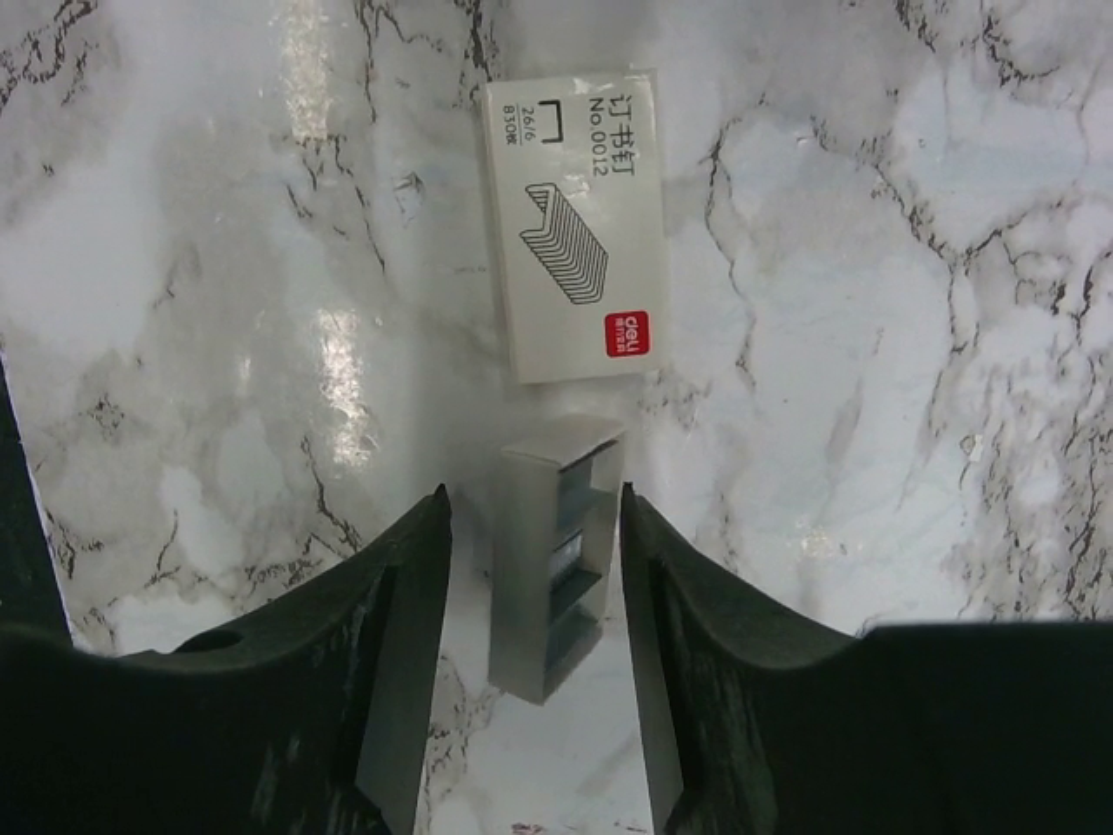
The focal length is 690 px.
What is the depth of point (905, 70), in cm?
13.4
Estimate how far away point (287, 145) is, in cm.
13.1
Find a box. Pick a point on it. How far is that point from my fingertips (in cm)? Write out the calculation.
Where the fingertips would meet: pixel (533, 511), depth ≈ 14.9 cm
Box: pixel (569, 140), depth ≈ 12.0 cm
Forward = object depth − fingertip depth = 12.0 − 14.9 = -2.9 cm
Right of the fingertips ≈ 0.8 cm
Down from the fingertips ≈ -6.9 cm
Total distance = √(forward² + right² + down²) = √((-2.9)² + 0.8² + (-6.9)²) = 7.5 cm
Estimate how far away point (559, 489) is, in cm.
13.4
